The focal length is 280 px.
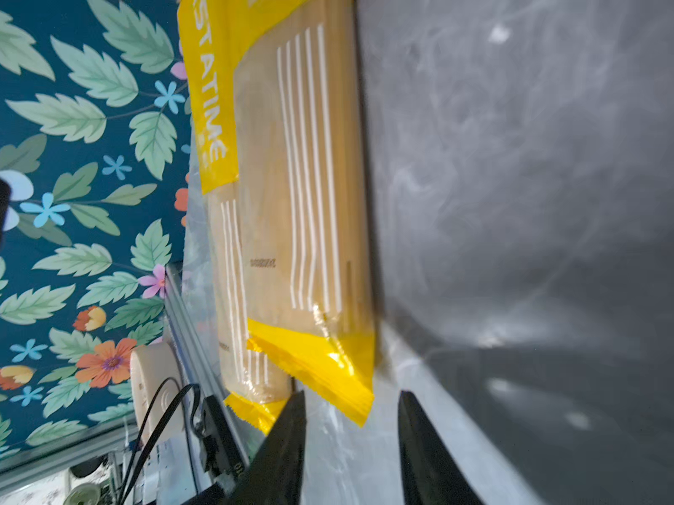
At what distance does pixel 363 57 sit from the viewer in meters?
0.121

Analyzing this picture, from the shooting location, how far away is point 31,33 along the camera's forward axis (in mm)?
272

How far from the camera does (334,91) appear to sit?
0.113m

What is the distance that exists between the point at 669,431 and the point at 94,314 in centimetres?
55.6

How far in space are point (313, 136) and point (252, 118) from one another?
4.8 centimetres

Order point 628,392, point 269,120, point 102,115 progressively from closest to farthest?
point 628,392, point 269,120, point 102,115

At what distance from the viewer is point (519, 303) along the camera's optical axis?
84 millimetres

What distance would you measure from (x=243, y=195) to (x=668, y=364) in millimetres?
170

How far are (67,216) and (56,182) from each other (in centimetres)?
4.0

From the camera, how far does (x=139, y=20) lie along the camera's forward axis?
0.305 meters

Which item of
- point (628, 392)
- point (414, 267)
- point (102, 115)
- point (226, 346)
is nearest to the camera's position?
point (628, 392)

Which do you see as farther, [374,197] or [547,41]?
[374,197]

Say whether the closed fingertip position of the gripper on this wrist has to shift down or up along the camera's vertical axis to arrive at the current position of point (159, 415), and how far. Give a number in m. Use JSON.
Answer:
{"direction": "down", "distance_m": 0.142}

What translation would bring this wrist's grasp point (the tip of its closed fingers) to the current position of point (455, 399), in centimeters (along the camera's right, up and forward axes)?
(4.0, -0.2, 0.6)

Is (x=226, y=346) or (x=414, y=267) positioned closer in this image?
(x=414, y=267)

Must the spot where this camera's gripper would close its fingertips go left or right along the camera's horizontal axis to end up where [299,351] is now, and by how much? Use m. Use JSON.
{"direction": "left", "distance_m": 0.020}

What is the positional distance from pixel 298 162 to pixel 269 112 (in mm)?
32

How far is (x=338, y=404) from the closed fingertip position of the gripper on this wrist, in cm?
3.0

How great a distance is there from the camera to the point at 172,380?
0.384m

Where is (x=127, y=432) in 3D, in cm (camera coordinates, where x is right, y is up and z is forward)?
(-36.2, -29.0, 51.5)

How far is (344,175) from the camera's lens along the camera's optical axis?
0.377ft

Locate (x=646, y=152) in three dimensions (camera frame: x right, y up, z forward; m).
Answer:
(0.071, 0.022, 0.061)

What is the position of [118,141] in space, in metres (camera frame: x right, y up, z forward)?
(-0.259, 0.125, 0.345)

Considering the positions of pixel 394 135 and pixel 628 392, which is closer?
pixel 628 392

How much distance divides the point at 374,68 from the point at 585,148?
0.083 m

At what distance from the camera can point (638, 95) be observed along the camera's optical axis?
0.061 meters

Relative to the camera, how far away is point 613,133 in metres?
0.065
